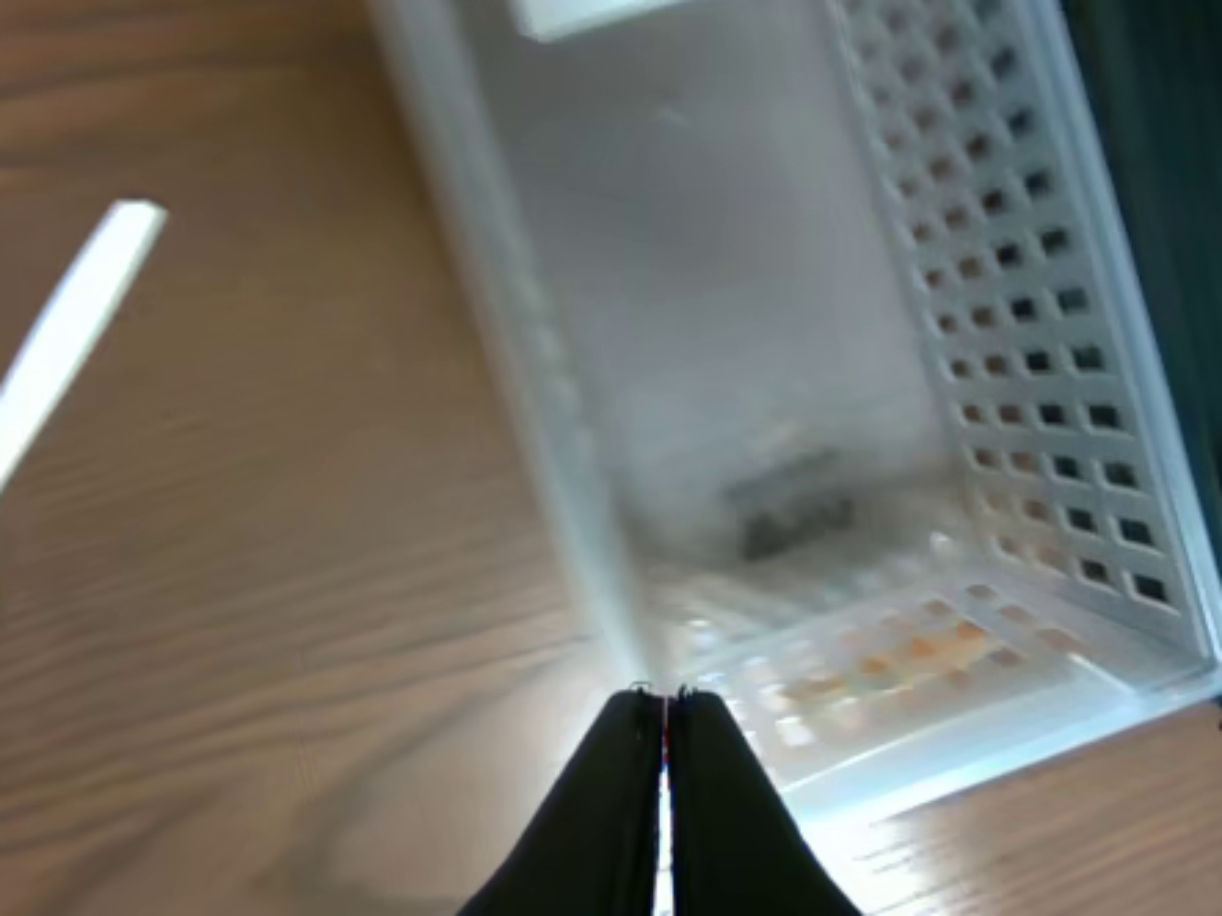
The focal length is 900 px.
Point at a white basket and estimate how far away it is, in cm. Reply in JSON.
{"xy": [773, 180], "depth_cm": 26.5}
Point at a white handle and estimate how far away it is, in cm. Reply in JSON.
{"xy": [100, 277], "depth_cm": 24.8}
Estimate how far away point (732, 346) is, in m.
0.27
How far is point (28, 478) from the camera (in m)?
0.25
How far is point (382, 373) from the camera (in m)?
0.26
